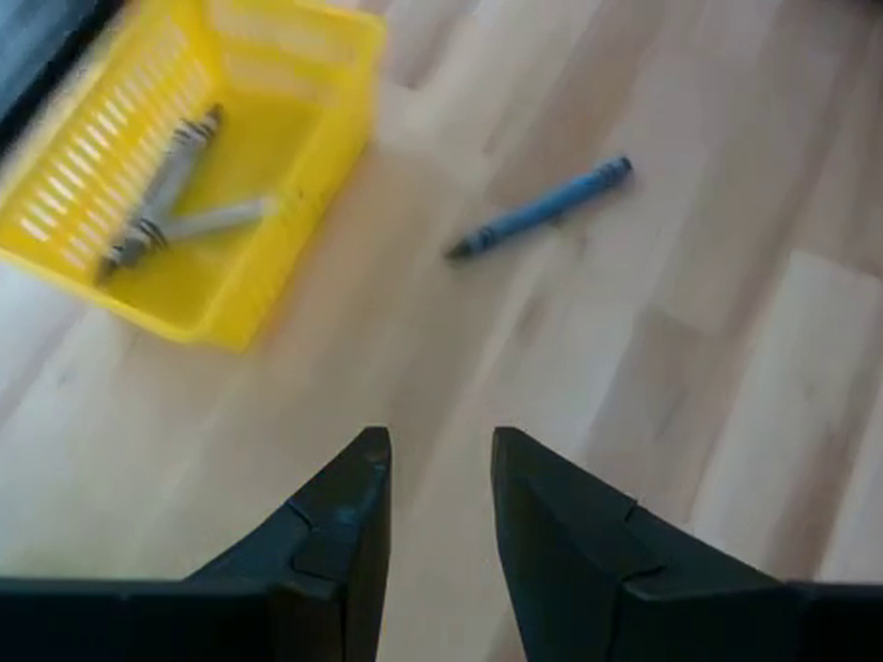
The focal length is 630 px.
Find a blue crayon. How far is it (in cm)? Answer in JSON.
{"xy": [516, 222], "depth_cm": 26.9}
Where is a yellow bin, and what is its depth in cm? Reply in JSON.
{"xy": [274, 58], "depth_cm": 28.8}
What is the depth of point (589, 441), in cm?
23.8
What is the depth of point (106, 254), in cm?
28.4
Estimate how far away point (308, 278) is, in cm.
27.8
